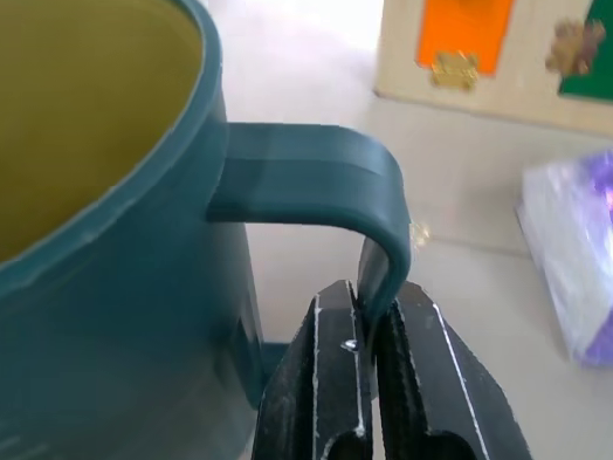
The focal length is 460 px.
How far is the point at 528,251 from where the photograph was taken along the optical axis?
0.209 m

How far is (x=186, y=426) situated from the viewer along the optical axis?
86mm

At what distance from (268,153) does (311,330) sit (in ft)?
0.093

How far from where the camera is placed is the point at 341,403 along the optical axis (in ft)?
0.198

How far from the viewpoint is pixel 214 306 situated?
7.4cm

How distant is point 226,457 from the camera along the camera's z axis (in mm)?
113

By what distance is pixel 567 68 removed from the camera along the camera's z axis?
246 mm

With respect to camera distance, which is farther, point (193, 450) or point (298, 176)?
point (193, 450)

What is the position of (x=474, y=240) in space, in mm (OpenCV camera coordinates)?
(77, 5, 210)

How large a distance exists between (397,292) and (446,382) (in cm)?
1.6

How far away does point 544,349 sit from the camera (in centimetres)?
17.1

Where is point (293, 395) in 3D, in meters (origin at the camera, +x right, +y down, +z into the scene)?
(-0.002, 0.023, 0.063)

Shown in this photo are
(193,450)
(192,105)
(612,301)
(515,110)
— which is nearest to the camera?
(192,105)

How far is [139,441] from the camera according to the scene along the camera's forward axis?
0.251 feet

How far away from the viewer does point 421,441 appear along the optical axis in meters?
0.058

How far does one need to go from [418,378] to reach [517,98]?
24.8 cm

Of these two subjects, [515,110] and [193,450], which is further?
[515,110]

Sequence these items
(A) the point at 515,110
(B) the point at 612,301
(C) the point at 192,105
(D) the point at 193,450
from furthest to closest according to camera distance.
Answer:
(A) the point at 515,110 → (B) the point at 612,301 → (D) the point at 193,450 → (C) the point at 192,105

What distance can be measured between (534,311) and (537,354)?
0.069ft

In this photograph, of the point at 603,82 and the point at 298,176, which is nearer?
the point at 298,176

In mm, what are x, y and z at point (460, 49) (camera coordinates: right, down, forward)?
(87, -102, 261)
